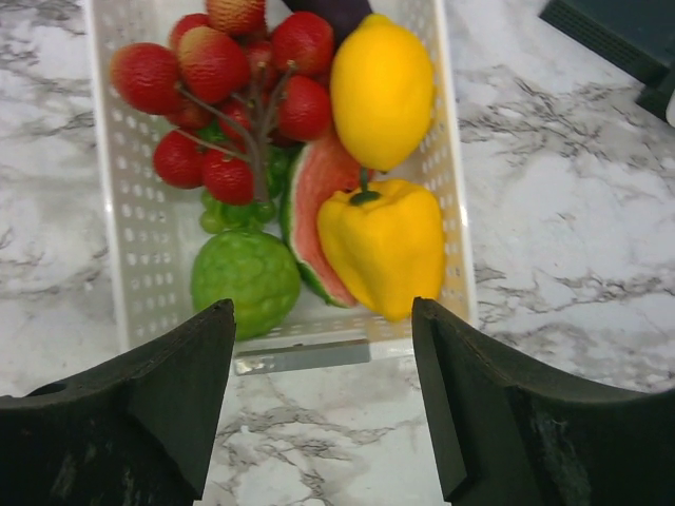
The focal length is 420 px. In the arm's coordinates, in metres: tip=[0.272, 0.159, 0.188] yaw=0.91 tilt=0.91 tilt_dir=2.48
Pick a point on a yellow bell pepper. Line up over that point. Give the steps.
Yellow bell pepper: at (381, 231)
Spot straight below the gripper: (335, 292)
Offset right in the picture ≈ 0.029 m
Offset up in the picture ≈ 0.038 m
Picture right, in the arm's axes = (cos(yaw), sin(yaw)) = (cos(0.91), sin(0.91)) = (0.614, 0.790)
Picture up, in the arm's axes = (-sin(yaw), cos(yaw)) = (-0.790, 0.614)
Move = offset right × picture right + offset up × picture up = 0.029 × (0.614, 0.790) + 0.038 × (-0.790, 0.614) = (-0.012, 0.046) m
Goal = tip + move = (0.272, 0.159) + (-0.012, 0.046) = (0.260, 0.205) m
Length of the move = √((-0.012)² + 0.046²) = 0.048 m
Already lined up (within 0.02 m)? 0.048 ≥ 0.02, so no
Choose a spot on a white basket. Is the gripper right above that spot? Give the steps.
White basket: at (155, 236)
Spot straight below the gripper: (335, 292)
Offset right in the picture ≈ -0.121 m
Offset up in the picture ≈ 0.040 m
Picture right, in the arm's axes = (cos(yaw), sin(yaw)) = (cos(0.91), sin(0.91)) = (0.614, 0.790)
Picture up, in the arm's axes = (-sin(yaw), cos(yaw)) = (-0.790, 0.614)
Move = offset right × picture right + offset up × picture up = -0.121 × (0.614, 0.790) + 0.040 × (-0.790, 0.614) = (-0.106, -0.071) m
Goal = tip + move = (0.272, 0.159) + (-0.106, -0.071) = (0.166, 0.088) m
Length of the move = √((-0.106)² + (-0.071)²) = 0.128 m
Lined up (within 0.02 m)? 0.128 ≥ 0.02, so no
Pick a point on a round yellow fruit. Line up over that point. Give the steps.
Round yellow fruit: at (383, 69)
Spot straight below the gripper: (335, 292)
Offset right in the picture ≈ 0.031 m
Offset up in the picture ≈ 0.131 m
Picture right, in the arm's axes = (cos(yaw), sin(yaw)) = (cos(0.91), sin(0.91)) = (0.614, 0.790)
Picture up, in the arm's axes = (-sin(yaw), cos(yaw)) = (-0.790, 0.614)
Move = offset right × picture right + offset up × picture up = 0.031 × (0.614, 0.790) + 0.131 × (-0.790, 0.614) = (-0.084, 0.105) m
Goal = tip + move = (0.272, 0.159) + (-0.084, 0.105) = (0.188, 0.264) m
Length of the move = √((-0.084)² + 0.105²) = 0.134 m
Already lined up (within 0.02 m)? 0.134 ≥ 0.02, so no
